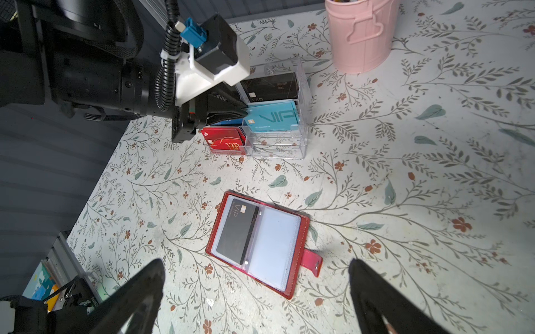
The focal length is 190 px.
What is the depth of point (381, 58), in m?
0.29
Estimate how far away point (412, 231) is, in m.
0.22
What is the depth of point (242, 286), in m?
0.28
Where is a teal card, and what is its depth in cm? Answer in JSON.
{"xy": [272, 115], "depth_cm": 29.1}
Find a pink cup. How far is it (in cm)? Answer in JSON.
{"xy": [361, 37], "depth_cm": 25.7}
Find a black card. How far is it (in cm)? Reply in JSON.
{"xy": [237, 231], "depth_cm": 30.7}
